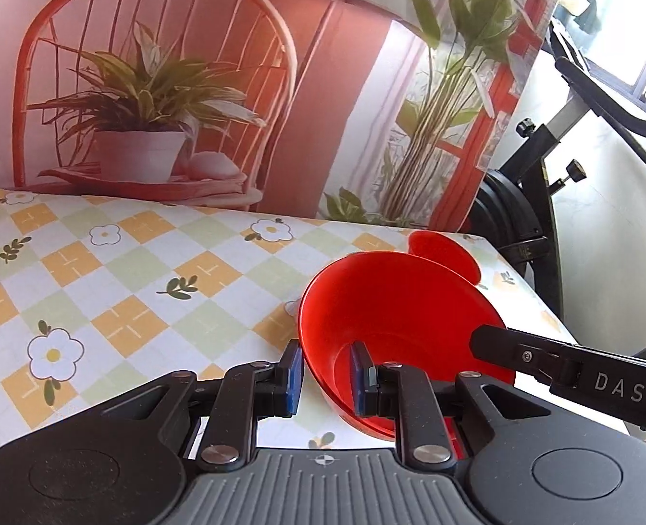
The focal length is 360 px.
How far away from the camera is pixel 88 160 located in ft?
1.45

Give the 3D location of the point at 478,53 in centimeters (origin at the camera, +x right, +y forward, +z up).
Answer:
(29.5, 55.0, 39.6)

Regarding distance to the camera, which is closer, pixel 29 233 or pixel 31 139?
pixel 29 233

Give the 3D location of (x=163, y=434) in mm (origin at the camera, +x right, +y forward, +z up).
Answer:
(-35, 66, -37)

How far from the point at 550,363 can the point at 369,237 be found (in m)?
0.41

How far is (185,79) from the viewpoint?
0.42m

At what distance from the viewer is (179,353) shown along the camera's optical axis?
300 mm

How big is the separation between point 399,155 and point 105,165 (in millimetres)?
524

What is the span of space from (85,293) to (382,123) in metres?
0.54

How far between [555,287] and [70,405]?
0.93 m

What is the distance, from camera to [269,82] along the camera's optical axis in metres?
0.47

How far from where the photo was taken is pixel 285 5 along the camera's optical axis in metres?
0.39

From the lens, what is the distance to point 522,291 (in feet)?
1.90

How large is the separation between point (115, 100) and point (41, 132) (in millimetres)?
123

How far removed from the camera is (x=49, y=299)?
0.28 m

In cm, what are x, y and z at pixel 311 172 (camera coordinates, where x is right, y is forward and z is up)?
(-2.1, 62.6, 16.0)

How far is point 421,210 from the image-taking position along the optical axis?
78.3 cm

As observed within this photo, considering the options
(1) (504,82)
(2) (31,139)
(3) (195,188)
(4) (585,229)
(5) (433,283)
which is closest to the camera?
(5) (433,283)

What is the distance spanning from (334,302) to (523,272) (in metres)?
0.83

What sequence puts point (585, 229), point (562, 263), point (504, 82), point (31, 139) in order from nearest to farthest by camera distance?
point (31, 139), point (504, 82), point (585, 229), point (562, 263)

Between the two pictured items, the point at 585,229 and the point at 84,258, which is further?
the point at 585,229

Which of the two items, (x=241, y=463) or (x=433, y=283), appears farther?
(x=433, y=283)

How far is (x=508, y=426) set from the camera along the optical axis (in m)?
0.06
